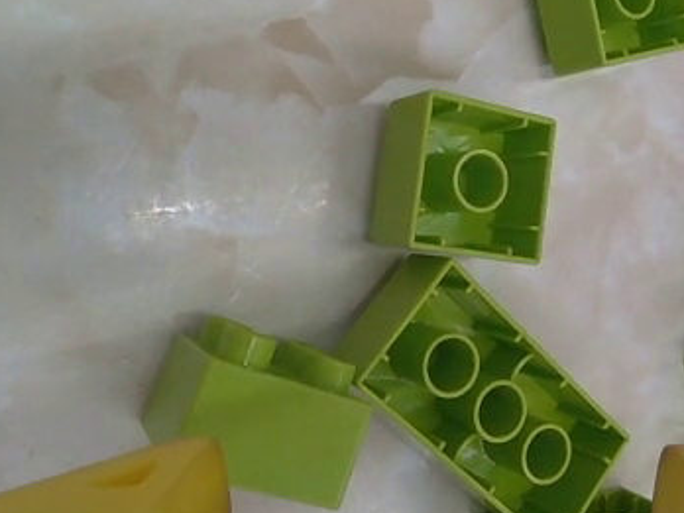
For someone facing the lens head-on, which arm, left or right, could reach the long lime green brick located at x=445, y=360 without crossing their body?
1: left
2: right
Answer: 1
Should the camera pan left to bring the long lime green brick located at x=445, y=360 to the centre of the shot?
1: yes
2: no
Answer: 2
